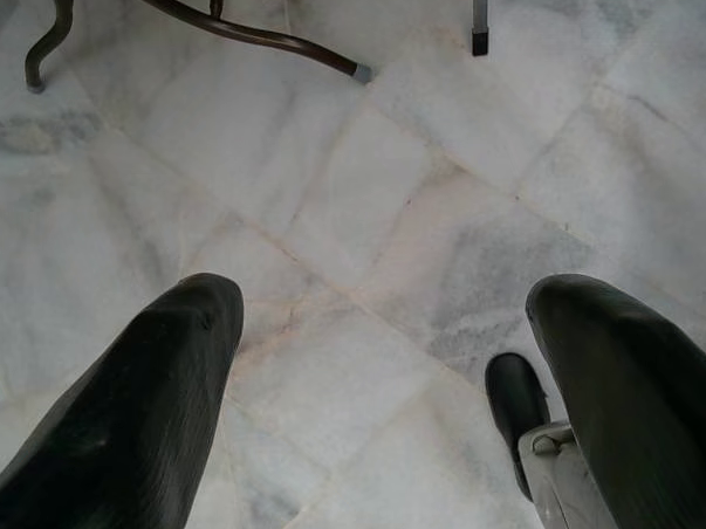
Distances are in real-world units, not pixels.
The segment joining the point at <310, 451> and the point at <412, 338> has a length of 21.7 cm.
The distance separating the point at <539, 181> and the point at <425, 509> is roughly 47.1 cm.
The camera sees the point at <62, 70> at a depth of 86.4 cm.
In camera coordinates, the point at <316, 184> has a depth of 71.0 cm.
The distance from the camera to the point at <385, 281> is 67.2 cm.
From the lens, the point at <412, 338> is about 65.6 cm away.
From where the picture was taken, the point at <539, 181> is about 64.4 cm away.
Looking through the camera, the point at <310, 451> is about 67.0 cm away.
